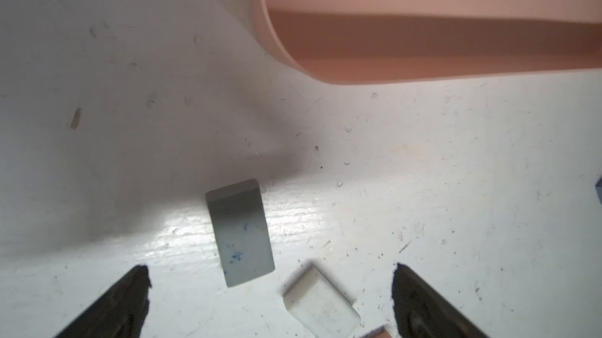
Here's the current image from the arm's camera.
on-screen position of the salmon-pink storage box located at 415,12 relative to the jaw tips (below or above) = above
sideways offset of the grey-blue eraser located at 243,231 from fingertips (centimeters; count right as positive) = -1
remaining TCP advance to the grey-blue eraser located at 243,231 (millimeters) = 24
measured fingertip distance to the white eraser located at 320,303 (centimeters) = 6
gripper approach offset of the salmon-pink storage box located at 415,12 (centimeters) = 8
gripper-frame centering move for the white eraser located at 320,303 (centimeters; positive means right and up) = 3, -5
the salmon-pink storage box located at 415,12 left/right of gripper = right
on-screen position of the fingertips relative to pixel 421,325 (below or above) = above
